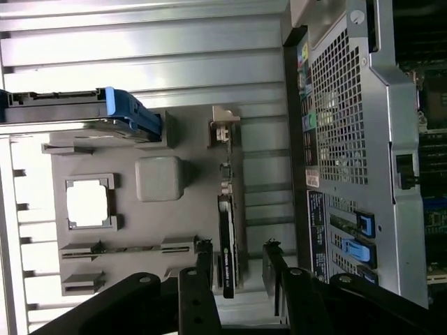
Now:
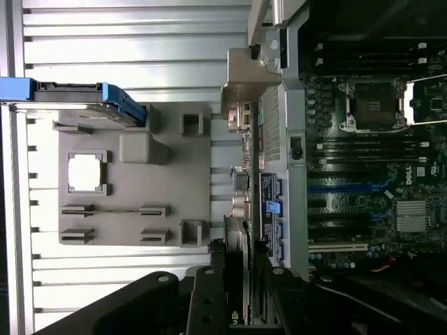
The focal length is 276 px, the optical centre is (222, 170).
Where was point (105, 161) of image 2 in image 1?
[112, 187]
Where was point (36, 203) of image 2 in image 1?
[29, 240]
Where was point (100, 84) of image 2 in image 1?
[102, 91]
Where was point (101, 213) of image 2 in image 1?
[112, 253]
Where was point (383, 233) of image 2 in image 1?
out of view
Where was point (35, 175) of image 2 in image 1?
[25, 206]
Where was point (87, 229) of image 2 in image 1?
[96, 273]
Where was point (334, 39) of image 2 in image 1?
[394, 14]
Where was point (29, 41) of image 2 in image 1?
[7, 37]
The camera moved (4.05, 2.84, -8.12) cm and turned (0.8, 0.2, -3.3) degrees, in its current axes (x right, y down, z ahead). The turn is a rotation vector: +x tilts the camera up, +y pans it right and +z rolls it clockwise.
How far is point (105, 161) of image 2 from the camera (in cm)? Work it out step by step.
Same point in image 1: (112, 187)
Lens distortion: small
With the camera's turn undone = (112, 187) rotated by (-0.8, -0.2, 3.3) degrees = (110, 184)
Disparity in y = 184 − 161 = 23 px
Pixels from centre = 184 − 170 = 14 px
Depth = (focal length × move down − pixels from centre × move ahead) ÷ disparity = (276 × 2.84 − 14 × (-8.12)) ÷ 23 = (783.84 − (-113.68)) ÷ 23 = 897.52 ÷ 23 = 39.0 cm
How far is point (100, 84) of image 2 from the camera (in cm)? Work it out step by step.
Same point in image 1: (102, 91)
Lens distortion: small
With the camera's turn undone = (102, 91) rotated by (-0.8, -0.2, 3.3) degrees = (106, 88)
Disparity in x = 106 − 100 = 6 px, too small to triangulate
Estimated depth ≈ 24.6 cm
